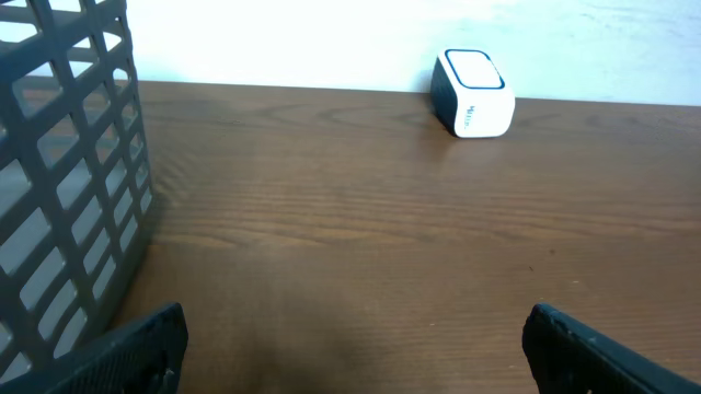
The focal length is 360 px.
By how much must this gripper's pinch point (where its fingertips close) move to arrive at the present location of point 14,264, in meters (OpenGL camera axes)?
(-0.126, 0.009, -0.037)

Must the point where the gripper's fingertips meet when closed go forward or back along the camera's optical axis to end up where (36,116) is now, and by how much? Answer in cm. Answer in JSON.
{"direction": "forward", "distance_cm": 3.9}

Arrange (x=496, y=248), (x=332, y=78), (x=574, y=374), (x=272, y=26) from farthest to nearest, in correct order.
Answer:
(x=332, y=78) → (x=272, y=26) → (x=496, y=248) → (x=574, y=374)

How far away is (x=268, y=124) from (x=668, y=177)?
1.758ft

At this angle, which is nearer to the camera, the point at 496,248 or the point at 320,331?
the point at 320,331

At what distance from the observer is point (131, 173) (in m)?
0.227

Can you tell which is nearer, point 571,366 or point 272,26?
point 571,366

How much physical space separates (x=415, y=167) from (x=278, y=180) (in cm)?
16.1

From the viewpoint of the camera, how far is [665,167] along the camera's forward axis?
0.489 meters

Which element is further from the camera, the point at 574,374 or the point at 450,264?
the point at 450,264

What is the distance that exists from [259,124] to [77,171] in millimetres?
306

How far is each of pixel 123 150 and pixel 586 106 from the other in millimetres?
719

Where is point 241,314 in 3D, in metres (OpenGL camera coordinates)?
(-0.079, -0.083, -0.251)

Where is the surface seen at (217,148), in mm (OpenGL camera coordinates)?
(-158, 57, -412)

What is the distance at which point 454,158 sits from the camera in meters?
0.450

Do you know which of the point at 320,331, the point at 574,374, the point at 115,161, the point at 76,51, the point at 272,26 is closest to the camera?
the point at 574,374

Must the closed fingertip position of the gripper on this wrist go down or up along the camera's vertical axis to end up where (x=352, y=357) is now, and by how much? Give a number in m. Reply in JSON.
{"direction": "down", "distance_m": 0.072}

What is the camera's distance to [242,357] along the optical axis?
227 millimetres

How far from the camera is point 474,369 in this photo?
237mm

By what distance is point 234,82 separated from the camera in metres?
0.553

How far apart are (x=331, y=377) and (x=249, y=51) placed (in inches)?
18.58

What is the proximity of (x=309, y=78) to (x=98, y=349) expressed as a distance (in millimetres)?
543

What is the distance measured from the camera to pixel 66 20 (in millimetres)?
150

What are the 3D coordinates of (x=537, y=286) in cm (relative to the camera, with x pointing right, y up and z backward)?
(15.6, -7.5, -30.0)

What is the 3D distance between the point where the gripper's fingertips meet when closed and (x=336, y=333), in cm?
16.5

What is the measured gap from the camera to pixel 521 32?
22.22 inches

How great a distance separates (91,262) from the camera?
0.188 meters
